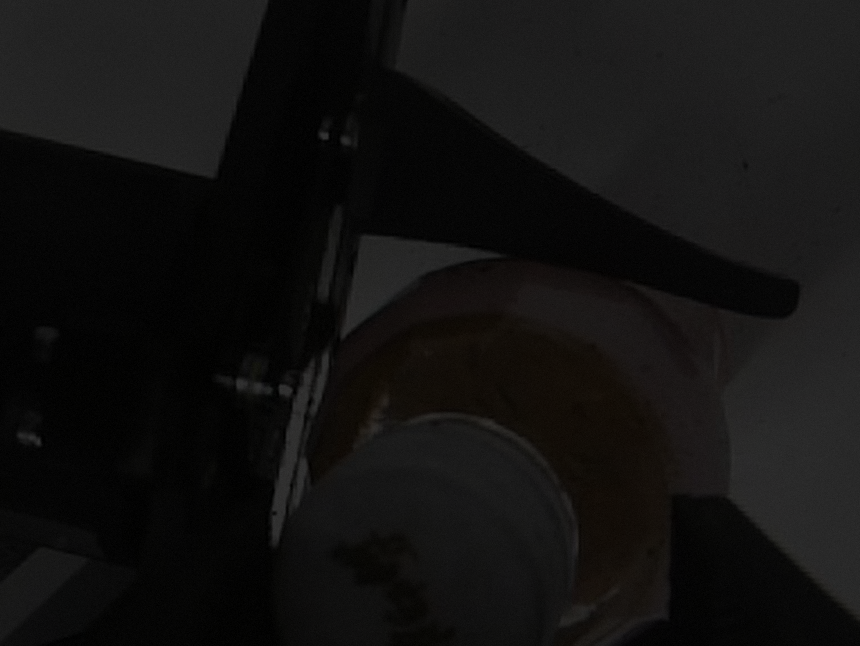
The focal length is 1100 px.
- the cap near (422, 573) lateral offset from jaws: left 0.6 centimeters
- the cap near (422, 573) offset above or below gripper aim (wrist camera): up 0.7 centimeters
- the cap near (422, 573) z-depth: 11.2 centimeters
